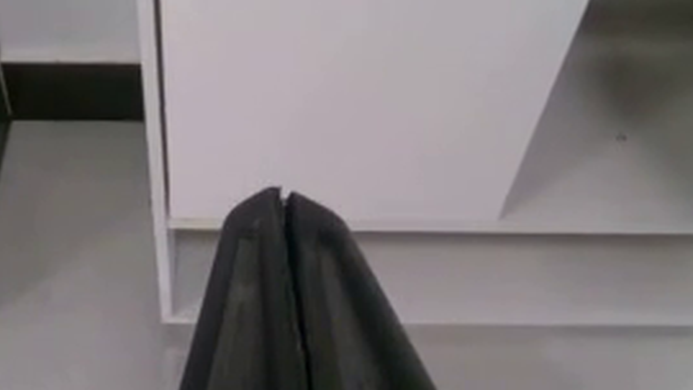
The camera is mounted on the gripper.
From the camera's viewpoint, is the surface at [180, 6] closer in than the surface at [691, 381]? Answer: Yep
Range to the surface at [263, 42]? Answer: 46.9 centimeters
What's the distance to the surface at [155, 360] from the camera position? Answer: 64.7 centimeters
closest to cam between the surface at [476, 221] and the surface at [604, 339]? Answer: The surface at [476, 221]
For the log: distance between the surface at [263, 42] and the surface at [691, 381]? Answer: 46.2 centimeters
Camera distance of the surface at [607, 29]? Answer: 76.3 centimeters
